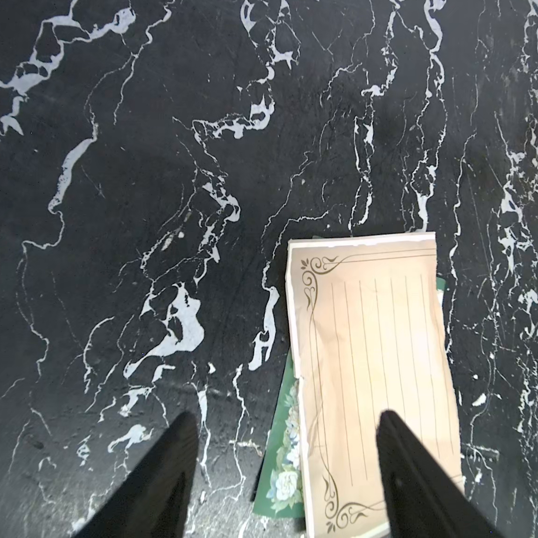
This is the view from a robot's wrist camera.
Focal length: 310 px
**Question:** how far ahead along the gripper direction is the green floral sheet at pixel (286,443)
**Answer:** 0.066 m.

